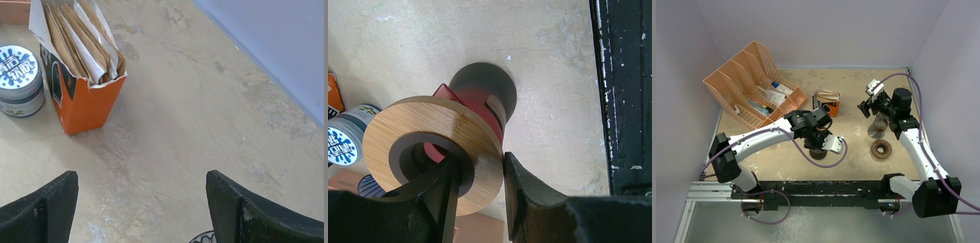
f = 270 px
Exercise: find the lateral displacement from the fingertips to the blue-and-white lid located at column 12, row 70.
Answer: Something like 150mm left.
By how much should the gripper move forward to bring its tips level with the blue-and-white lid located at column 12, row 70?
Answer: I'd say 183mm.
